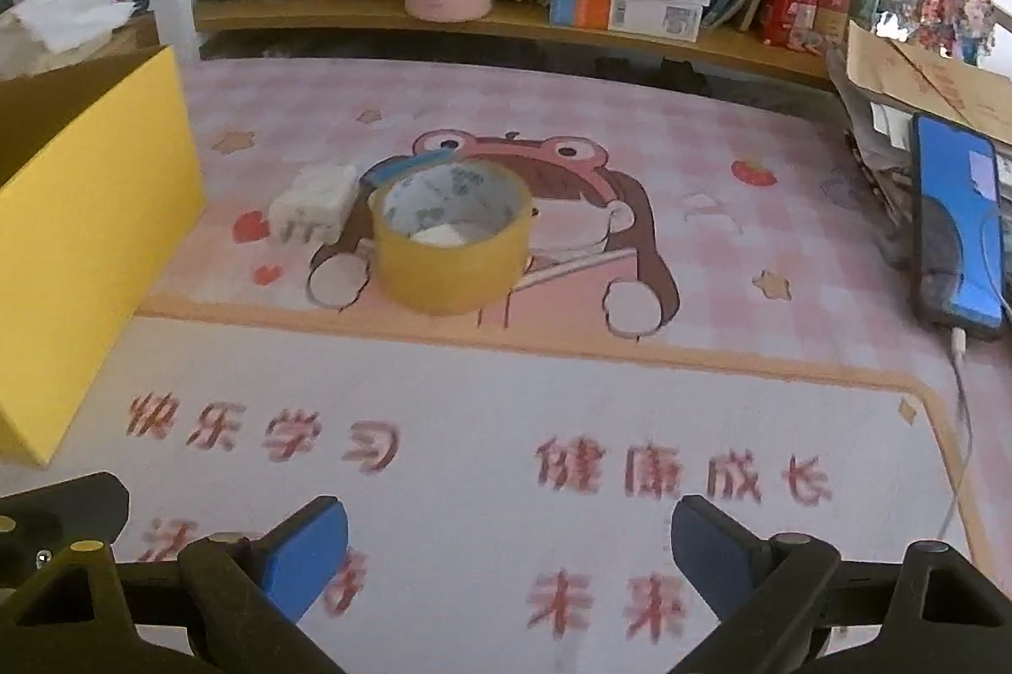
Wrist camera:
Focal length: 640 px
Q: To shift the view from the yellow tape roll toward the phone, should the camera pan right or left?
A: Right
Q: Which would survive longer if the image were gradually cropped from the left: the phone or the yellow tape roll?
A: The phone
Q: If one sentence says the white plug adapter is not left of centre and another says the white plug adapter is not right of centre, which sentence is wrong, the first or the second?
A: The first
